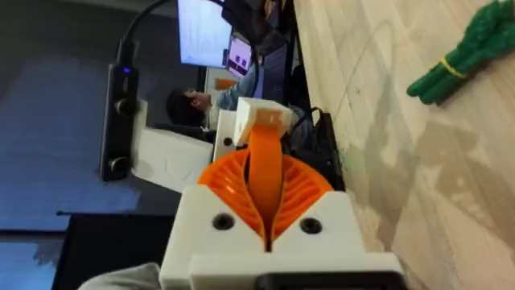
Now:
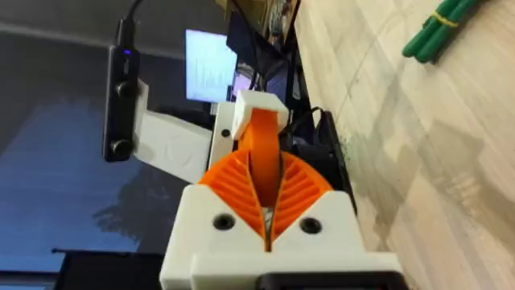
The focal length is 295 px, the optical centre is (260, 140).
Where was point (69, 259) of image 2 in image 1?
[75, 222]
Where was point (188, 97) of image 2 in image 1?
[183, 61]
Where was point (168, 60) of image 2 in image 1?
[159, 19]
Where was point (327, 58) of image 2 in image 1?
[328, 53]
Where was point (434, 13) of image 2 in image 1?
[442, 60]
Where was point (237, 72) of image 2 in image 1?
[233, 37]
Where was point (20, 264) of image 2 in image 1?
[27, 225]
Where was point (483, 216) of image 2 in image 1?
[468, 270]
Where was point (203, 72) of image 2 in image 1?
[197, 34]
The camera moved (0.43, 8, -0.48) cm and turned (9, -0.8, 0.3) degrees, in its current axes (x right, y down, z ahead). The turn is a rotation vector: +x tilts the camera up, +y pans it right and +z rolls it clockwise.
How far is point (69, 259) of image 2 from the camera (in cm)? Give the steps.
Match in image 1: (75, 222)
Lens distortion: small
With the camera's turn undone = (75, 222) rotated by (-9, 0.8, -0.3) degrees = (71, 275)
Parallax in y = 275 - 259 = 16 px
Pixels from centre = 275 - 140 = 135 px
Depth = (focal length * move down - pixels from centre * move ahead) / parallax = (295 * 8 - 135 * (-0.48)) / 16 = (2360 - (-64.8)) / 16 = 2424.8 / 16 = 151.6 cm
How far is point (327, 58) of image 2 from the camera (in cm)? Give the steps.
Match in image 1: (328, 53)
Lens distortion: small
With the camera's turn undone = (328, 53) rotated by (-9, 0.8, -0.3) degrees = (330, 101)
Parallax in y = 101 - 58 = 43 px
Pixels from centre = 101 - 140 = -39 px
Depth = (focal length * move down - pixels from centre * move ahead) / parallax = (295 * 8 - (-39) * (-0.48)) / 43 = (2360 - 18.72) / 43 = 2341.28 / 43 = 54.4 cm
